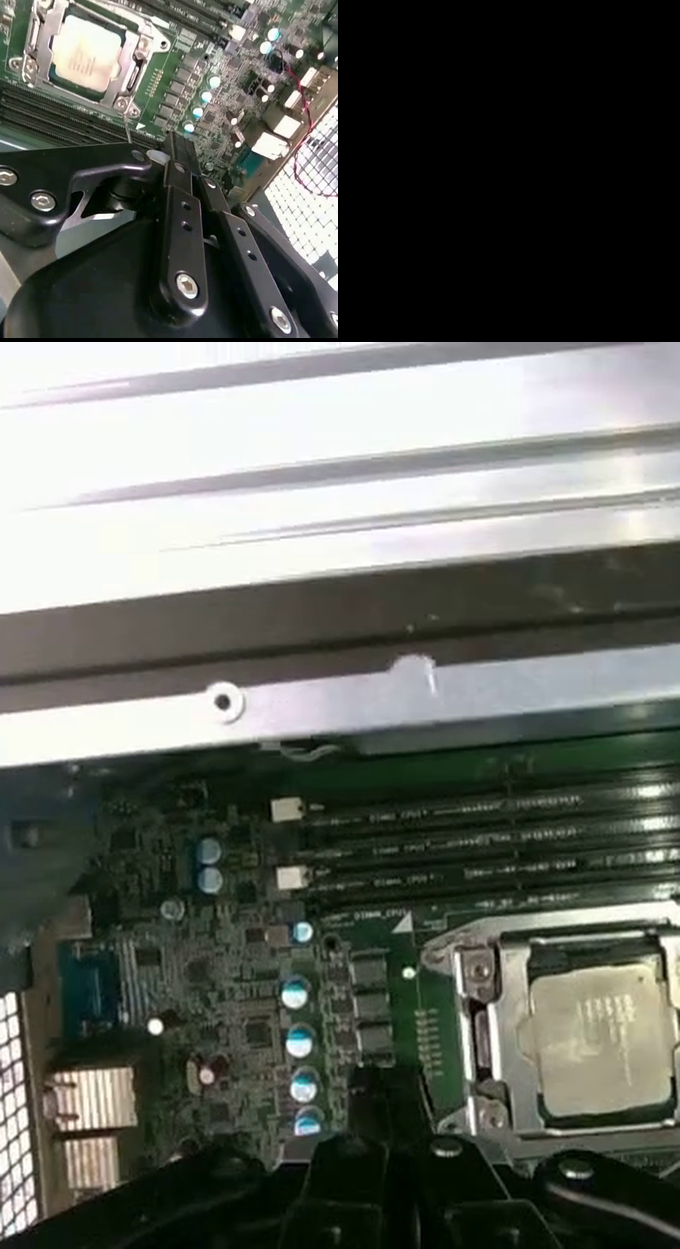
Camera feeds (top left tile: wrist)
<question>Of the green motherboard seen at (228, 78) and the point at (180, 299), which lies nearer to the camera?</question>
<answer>the point at (180, 299)</answer>
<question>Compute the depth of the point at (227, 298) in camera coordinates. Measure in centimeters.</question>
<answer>7.3 cm</answer>
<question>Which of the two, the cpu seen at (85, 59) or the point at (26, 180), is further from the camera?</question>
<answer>the cpu seen at (85, 59)</answer>
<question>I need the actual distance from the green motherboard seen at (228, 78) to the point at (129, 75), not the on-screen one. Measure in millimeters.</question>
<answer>74 mm</answer>
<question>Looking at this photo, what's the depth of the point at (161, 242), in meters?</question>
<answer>0.074 m</answer>
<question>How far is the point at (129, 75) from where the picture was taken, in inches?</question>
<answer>8.0 in</answer>
